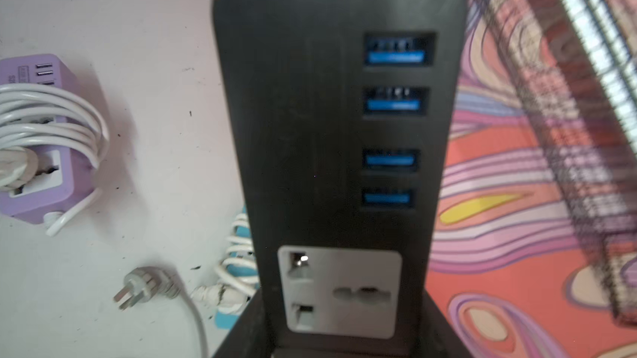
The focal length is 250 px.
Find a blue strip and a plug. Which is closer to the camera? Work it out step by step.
Blue strip: at (376, 56), depth ≈ 5.0 cm
Plug: at (148, 282), depth ≈ 26.5 cm
Comparison: 5.0 < 26.5
Closer to the camera: blue strip
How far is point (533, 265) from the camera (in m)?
0.404
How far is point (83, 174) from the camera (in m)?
0.234
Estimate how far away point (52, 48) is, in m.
0.294
